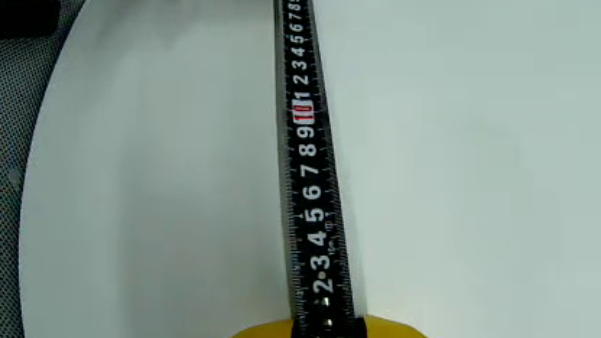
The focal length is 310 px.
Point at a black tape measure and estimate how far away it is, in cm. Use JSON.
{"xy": [314, 224], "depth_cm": 11.8}
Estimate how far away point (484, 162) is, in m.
0.150
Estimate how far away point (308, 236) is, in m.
0.117
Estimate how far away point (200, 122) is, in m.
0.158
